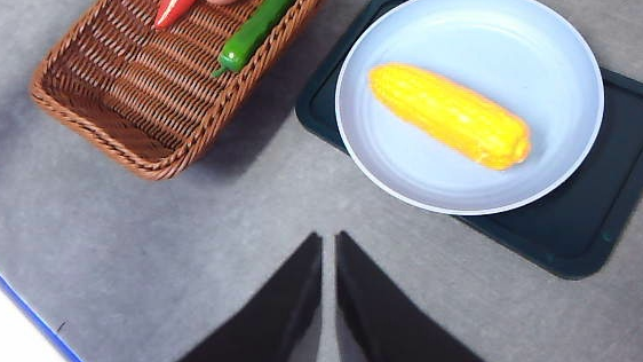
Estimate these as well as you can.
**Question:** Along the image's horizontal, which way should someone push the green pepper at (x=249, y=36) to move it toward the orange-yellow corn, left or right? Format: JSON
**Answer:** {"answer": "right"}

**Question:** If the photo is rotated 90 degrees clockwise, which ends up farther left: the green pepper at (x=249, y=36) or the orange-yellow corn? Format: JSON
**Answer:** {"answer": "the orange-yellow corn"}

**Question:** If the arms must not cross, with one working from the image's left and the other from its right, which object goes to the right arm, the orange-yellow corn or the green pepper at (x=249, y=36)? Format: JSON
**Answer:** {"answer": "the orange-yellow corn"}

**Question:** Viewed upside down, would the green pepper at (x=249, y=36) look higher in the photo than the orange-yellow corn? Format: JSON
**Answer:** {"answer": "no"}

